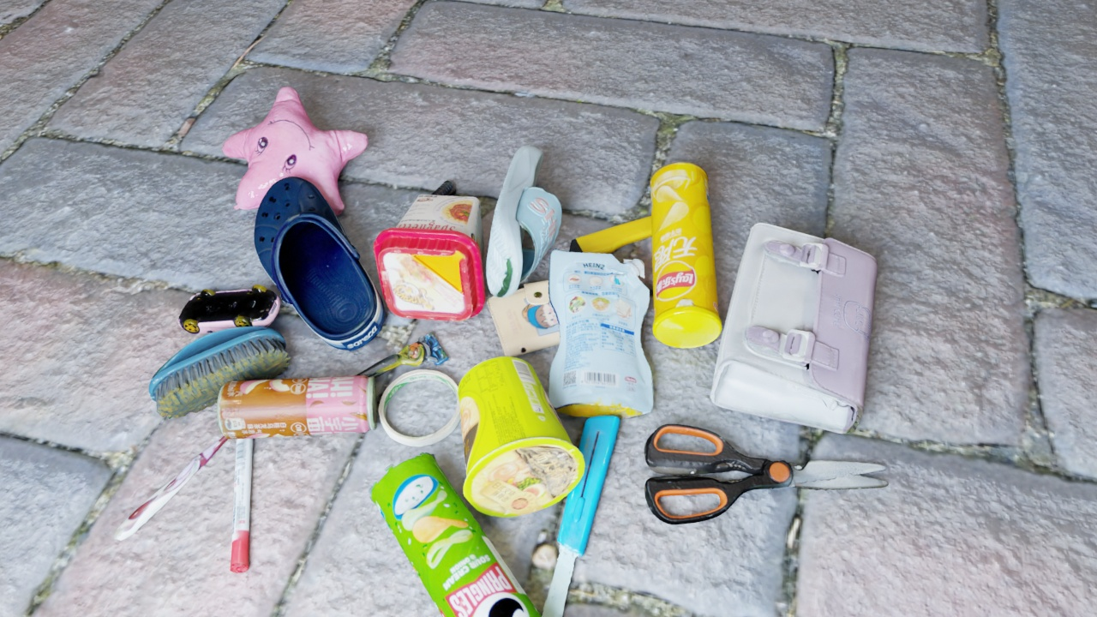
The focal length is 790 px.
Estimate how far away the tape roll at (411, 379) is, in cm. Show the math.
Edge pixels: (377, 411), (459, 411)
Real size parallel to the image plane ≈ 8.4 cm
Size in pixels = 459 - 377 = 82 px
Distance = focal length × real size / size in pixels = 790 × 8.4 / 82 = 80.9 cm
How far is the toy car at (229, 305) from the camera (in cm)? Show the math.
Edge pixels: (179, 314), (280, 305)
Real size parallel to the image plane ≈ 11.5 cm
Size in pixels = √((280 - 179)² + (314 - 305)²) = 101 px
Distance = focal length × real size / size in pixels = 790 × 11.5 / 101 = 90.0 cm
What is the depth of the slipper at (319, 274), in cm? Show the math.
Edge pixels: (269, 189), (362, 346)
Real size parallel to the image plane ≈ 20.7 cm
Size in pixels = √((362 - 269)² + (346 - 189)²) = 182 px
Distance = focal length × real size / size in pixels = 790 × 20.7 / 182 = 89.9 cm
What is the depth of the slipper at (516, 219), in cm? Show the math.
Edge pixels: (540, 150), (492, 296)
Real size parallel to the image plane ≈ 17.8 cm
Size in pixels = √((540 - 492)² + (296 - 150)²) = 154 px
Distance = focal length × real size / size in pixels = 790 × 17.8 / 154 = 91.3 cm
